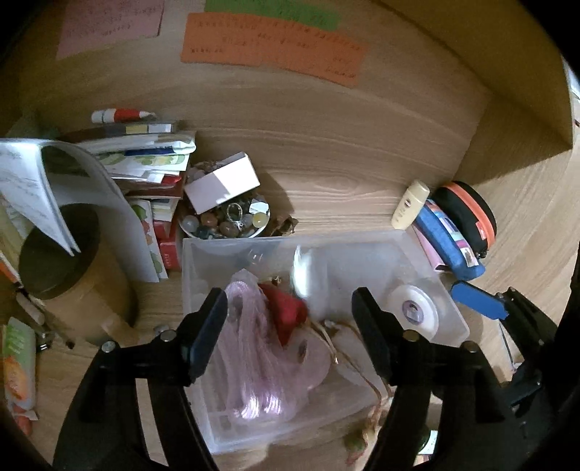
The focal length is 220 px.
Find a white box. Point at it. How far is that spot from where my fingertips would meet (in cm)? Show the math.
Where the fingertips would meet: at (289, 292), depth ~ 13.1 cm
White box: at (221, 180), depth ~ 20.2 cm
Ahead = object depth - fingertip depth = 20.2 - 13.1 = 7.1 cm
Right of the fingertips ~ -6.6 cm
Down from the fingertips ~ -8.6 cm
Total distance = sqrt(ahead**2 + right**2 + down**2) = sqrt(7.1**2 + (-6.6)**2 + (-8.6)**2) = 13.0 cm
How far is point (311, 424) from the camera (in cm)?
14.5
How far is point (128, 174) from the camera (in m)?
0.124
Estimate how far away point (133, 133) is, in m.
0.153
